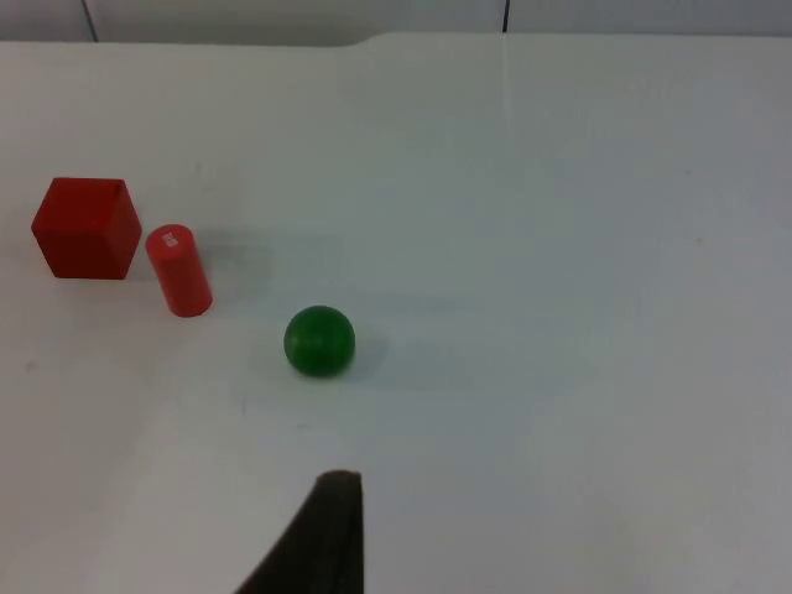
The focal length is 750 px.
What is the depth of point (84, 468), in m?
0.426
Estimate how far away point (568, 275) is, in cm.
52.1
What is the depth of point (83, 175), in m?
0.588
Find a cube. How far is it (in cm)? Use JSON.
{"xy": [87, 229], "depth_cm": 48.2}
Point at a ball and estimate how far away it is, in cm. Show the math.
Location: (321, 340)
Edge pixels: (319, 306), (319, 378)
Size in the image = 378 - 306 = 72 px
Physical size ≈ 4.3 cm
Distance from the camera = focal length · physical size / size in the image = 750 · 4.3 / 72 = 44.8 cm
